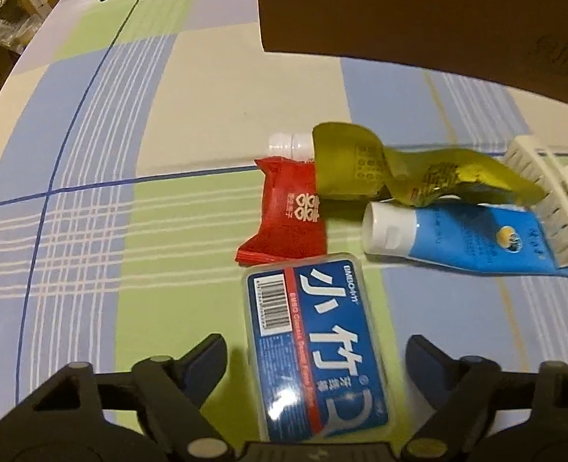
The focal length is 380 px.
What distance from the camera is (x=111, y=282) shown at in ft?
0.664

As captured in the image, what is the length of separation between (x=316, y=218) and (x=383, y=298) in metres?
0.055

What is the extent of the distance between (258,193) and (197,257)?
0.172ft

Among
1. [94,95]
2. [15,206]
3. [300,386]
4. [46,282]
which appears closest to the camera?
[300,386]

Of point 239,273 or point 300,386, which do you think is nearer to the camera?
point 300,386

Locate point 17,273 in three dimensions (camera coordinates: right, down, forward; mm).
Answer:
(-182, 26, 207)

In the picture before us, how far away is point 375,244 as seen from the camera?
185 mm

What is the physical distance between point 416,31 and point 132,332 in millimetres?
282

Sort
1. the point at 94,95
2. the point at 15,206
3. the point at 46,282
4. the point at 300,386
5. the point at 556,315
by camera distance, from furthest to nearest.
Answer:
1. the point at 94,95
2. the point at 15,206
3. the point at 46,282
4. the point at 556,315
5. the point at 300,386

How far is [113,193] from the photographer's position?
0.759ft

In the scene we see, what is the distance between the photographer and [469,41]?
0.241m

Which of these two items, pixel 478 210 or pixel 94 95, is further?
pixel 94 95

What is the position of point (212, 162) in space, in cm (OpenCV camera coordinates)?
(-4.6, -4.4, 23.7)

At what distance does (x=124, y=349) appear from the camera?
18.4 cm

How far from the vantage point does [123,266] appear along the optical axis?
20.7 centimetres

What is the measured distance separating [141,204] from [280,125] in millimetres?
106

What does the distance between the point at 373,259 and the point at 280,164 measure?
0.237ft

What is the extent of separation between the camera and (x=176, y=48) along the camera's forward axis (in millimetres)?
301

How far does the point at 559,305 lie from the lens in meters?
0.179

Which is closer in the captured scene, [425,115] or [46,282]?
[46,282]

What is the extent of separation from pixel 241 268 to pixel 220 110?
0.404 ft

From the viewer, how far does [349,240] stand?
8.20 inches

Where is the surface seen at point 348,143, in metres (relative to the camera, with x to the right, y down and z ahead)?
(0.028, -0.039, 0.161)
